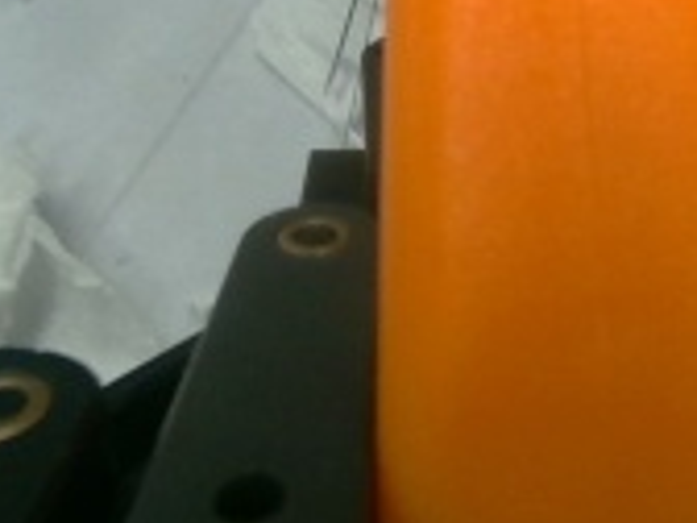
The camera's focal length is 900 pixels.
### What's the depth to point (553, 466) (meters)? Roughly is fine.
Estimated at 0.06 m.

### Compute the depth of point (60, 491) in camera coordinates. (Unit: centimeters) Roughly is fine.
Close to 7 cm.

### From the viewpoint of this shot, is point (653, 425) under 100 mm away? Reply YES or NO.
YES

